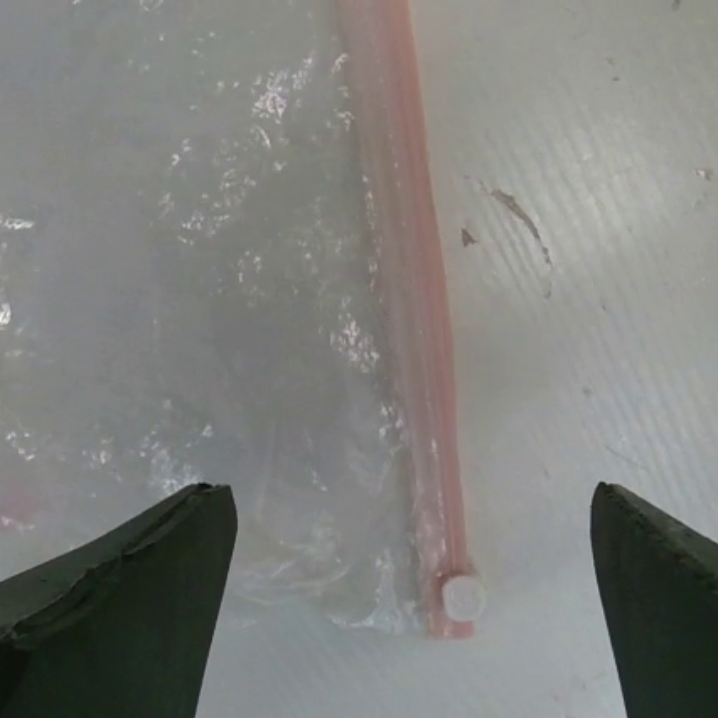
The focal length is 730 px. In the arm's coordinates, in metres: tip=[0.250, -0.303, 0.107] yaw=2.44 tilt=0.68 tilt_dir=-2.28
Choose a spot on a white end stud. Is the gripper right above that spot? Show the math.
White end stud: at (462, 594)
Going straight down, the gripper lands at: (411, 417)
Offset right in the image ≈ 0.018 m
Offset up in the image ≈ -0.060 m
Image right, in the arm's axes = (cos(yaw), sin(yaw)) = (cos(2.44), sin(2.44)) = (-0.764, 0.645)
Image up, in the arm's axes = (-sin(yaw), cos(yaw)) = (-0.645, -0.764)
Move = offset right × image right + offset up × image up = 0.018 × (-0.764, 0.645) + (-0.060) × (-0.645, -0.764) = (0.025, 0.057) m
New position = tip + move = (0.250, -0.303) + (0.025, 0.057) = (0.275, -0.246) m
Distance to move = √(0.025² + 0.057²) = 0.062 m
Lined up (within 0.02 m)? 0.062 ≥ 0.02, so no
